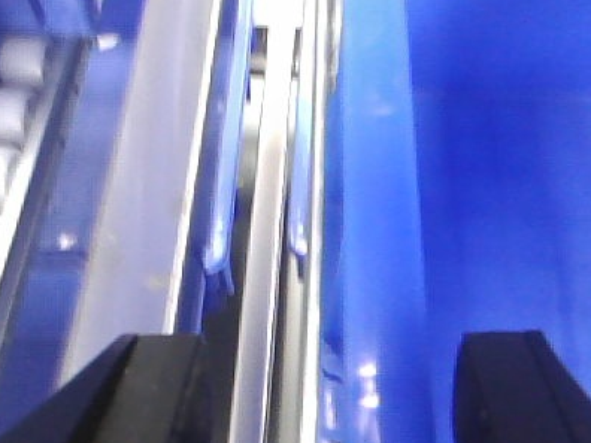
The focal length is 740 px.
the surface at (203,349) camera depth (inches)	4
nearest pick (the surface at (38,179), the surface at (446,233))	surface at (446,233)
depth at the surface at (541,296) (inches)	12
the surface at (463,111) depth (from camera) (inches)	14
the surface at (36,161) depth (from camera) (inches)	16
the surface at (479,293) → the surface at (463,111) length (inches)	4
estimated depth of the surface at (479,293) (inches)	12
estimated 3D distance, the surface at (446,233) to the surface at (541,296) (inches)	2
